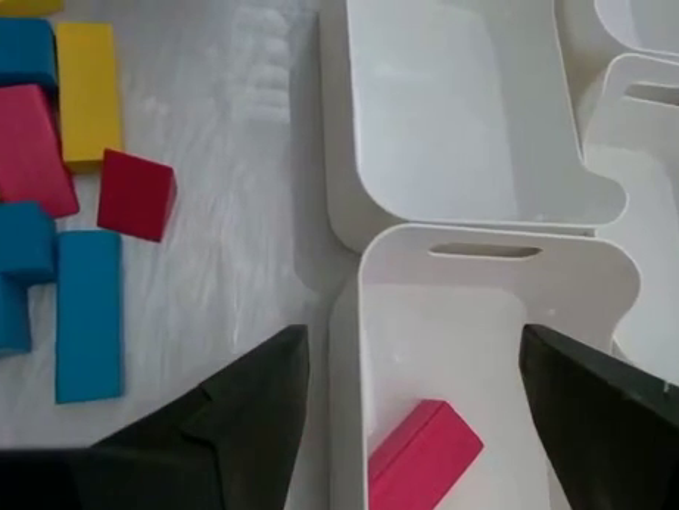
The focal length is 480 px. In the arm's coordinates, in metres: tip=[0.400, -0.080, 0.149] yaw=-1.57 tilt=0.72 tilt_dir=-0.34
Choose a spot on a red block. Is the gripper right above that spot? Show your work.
Red block: pixel (426, 457)
Where the gripper would land: (349, 372)
Gap right in the picture: about 0.049 m
Gap up in the picture: about -0.032 m
Picture right, in the arm's axes = (cos(yaw), sin(yaw)) = (cos(-1.57), sin(-1.57)) = (0.001, -1.000)
Picture up, in the arm's axes = (-sin(yaw), cos(yaw)) = (1.000, 0.001)
Move = gap right * picture right + gap up * picture up = 0.049 * (0.001, -1.000) + (-0.032) * (1.000, 0.001) = (-0.032, -0.049) m
Target = tip + move = (0.400, -0.080) + (-0.032, -0.049) = (0.368, -0.129) m
Distance to move = sqrt((-0.032)^2 + (-0.049)^2) = 0.059 m
Lined up (within 0.02 m)? 0.059 >= 0.02, so no
